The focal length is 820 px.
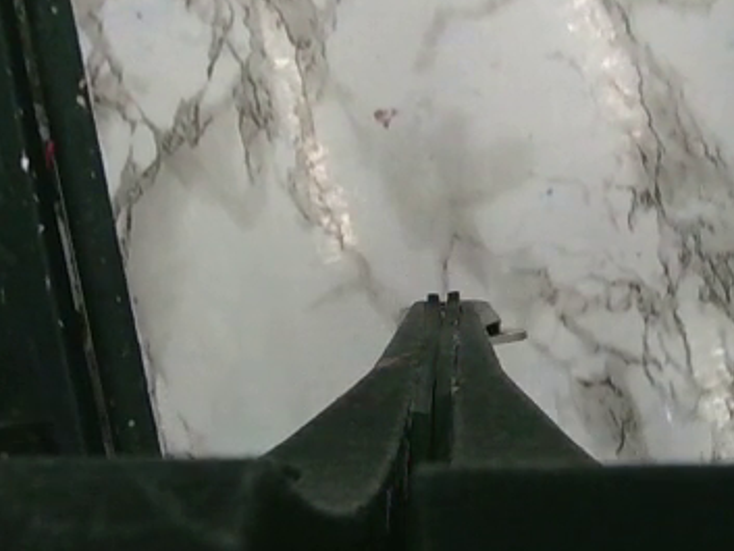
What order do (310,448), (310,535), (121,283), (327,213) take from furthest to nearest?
(121,283)
(327,213)
(310,448)
(310,535)

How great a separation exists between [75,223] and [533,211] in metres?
0.172

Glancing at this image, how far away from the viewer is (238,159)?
303mm

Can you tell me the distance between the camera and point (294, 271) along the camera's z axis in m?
0.295

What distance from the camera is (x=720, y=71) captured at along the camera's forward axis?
0.259m

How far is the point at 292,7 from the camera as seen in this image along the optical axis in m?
0.301

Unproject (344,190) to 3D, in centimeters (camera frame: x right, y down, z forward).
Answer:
(-0.8, -3.0, 29.2)

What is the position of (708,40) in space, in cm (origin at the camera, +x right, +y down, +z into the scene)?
(11.5, -8.0, 26.0)

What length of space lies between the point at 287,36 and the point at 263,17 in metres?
0.013

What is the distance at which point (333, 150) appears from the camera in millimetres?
294

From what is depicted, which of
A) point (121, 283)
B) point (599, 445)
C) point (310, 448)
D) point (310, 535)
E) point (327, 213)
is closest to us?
point (310, 535)

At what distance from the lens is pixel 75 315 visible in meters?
0.321

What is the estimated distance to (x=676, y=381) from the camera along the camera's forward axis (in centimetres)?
25.8

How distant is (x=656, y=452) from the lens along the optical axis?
25.8 centimetres

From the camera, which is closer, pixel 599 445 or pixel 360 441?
pixel 360 441

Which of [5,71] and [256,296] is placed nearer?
[256,296]

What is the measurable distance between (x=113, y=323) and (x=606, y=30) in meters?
0.207

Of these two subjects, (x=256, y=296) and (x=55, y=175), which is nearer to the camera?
(x=256, y=296)

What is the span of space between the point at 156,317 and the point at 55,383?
47 millimetres

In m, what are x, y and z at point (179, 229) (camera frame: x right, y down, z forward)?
(-0.067, -0.017, 0.307)

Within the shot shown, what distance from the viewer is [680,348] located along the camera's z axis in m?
0.258
